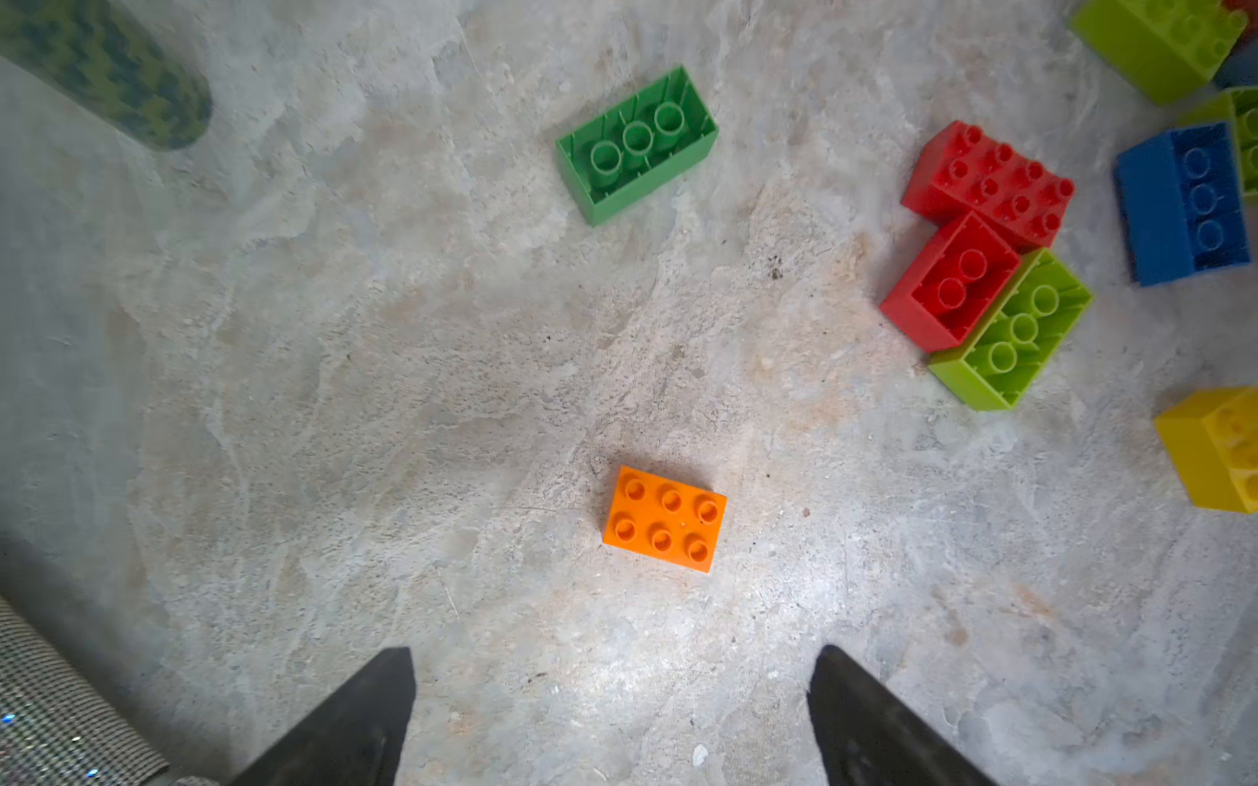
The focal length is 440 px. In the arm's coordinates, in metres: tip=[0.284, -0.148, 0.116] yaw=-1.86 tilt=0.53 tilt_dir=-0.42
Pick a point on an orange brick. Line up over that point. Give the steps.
Orange brick: at (664, 518)
Where the gripper would land: (594, 544)
Gap right in the image ≈ 0.028 m
Gap up in the image ≈ 0.014 m
Image right, in the arm's axes = (cos(yaw), sin(yaw)) = (cos(-1.86), sin(-1.86)) = (-0.285, -0.958)
Image up, in the arm's axes = (-sin(yaw), cos(yaw)) = (0.958, -0.285)
Move = gap right × image right + gap up × image up = 0.028 × (-0.285, -0.958) + 0.014 × (0.958, -0.285) = (0.005, -0.031) m
New position = tip + move = (0.284, -0.148) + (0.005, -0.031) = (0.289, -0.179) m
Length of the move = √(0.005² + (-0.031)²) = 0.031 m
Lined up before moving (within 0.02 m)? 0.031 ≥ 0.02, so no
